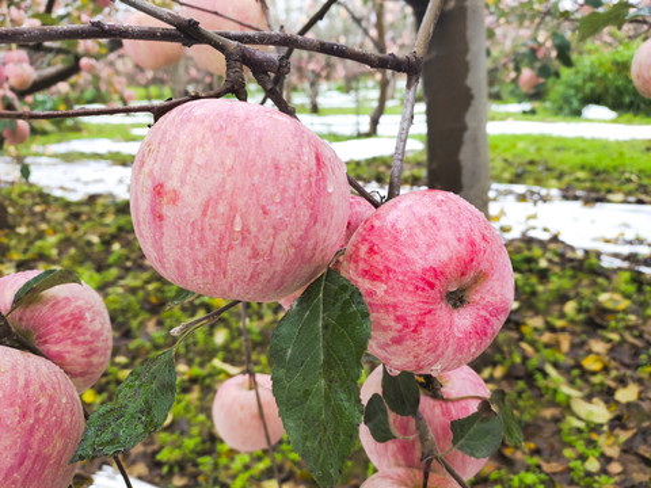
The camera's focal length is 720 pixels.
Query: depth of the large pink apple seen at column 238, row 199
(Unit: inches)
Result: ~10.3 in
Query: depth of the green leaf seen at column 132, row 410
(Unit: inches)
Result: ~11.5 in
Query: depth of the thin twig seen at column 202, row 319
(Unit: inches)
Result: ~13.0 in
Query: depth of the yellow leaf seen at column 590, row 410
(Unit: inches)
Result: ~38.4 in
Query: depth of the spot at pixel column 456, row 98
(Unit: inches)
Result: ~24.8 in
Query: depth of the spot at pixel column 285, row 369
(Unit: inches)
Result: ~10.7 in
